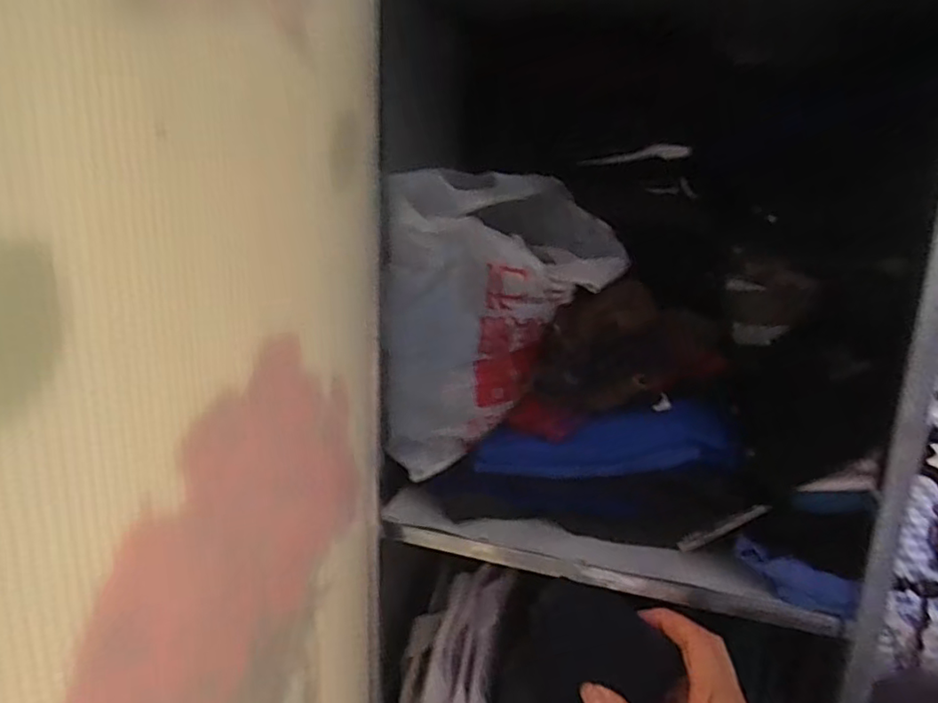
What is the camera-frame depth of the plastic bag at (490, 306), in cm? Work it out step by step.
Edges: (431, 167), (431, 477)
Physical size across the line of sight ≈ 31.9 cm
Size in pixels = 477 − 167 = 310 px
Focal length ≈ 610 px
Distance = focal length × physical size / size in pixels = 610 × 31.9 / 310 = 62.8 cm
